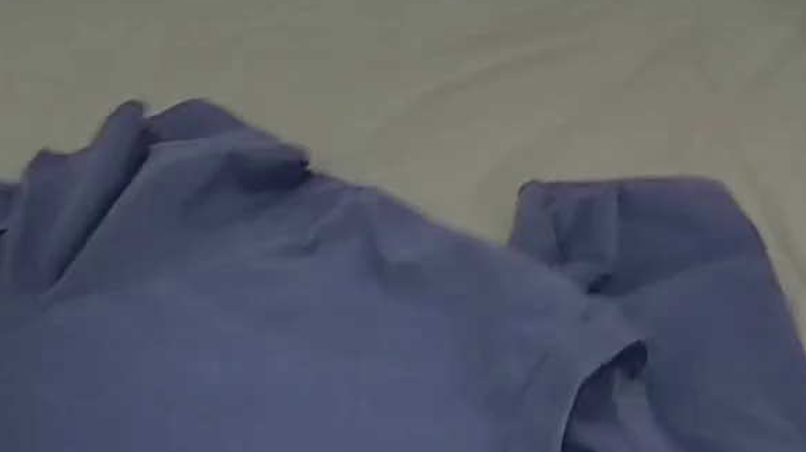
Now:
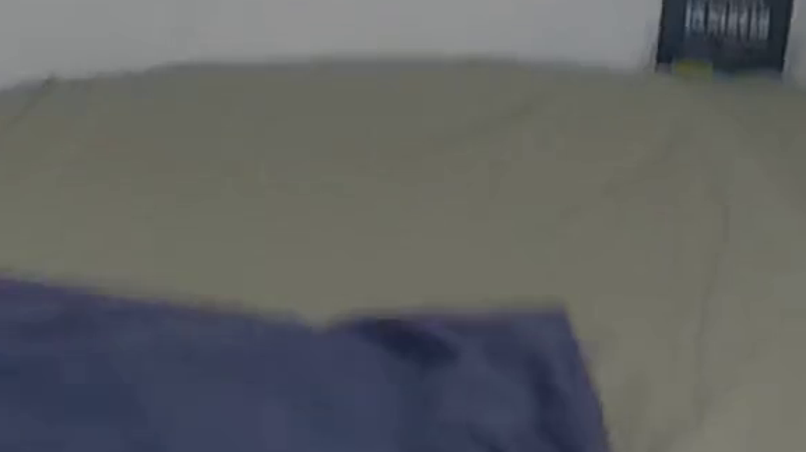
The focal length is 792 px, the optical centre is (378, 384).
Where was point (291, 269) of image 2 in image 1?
[362, 27]
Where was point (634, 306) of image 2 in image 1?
[651, 39]
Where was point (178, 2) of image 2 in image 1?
out of view
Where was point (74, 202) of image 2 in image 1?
[137, 12]
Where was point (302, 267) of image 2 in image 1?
[371, 25]
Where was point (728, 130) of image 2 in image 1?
out of view
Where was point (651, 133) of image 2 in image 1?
out of view
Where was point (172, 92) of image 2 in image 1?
out of view
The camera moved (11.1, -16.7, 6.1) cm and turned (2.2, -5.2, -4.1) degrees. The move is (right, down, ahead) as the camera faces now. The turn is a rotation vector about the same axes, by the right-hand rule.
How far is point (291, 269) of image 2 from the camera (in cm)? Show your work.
Match in image 1: (362, 27)
Lens distortion: too large to triangulate
Depth ≈ 49.2 cm
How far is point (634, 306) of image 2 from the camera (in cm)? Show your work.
Match in image 1: (651, 39)
Lens distortion: too large to triangulate
Depth ≈ 44.3 cm
